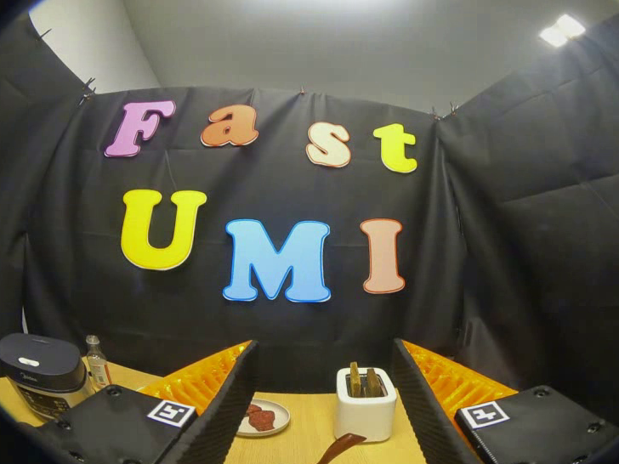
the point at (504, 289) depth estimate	79.4 cm.
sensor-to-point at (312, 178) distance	110.3 cm.
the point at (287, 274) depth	93.7 cm.
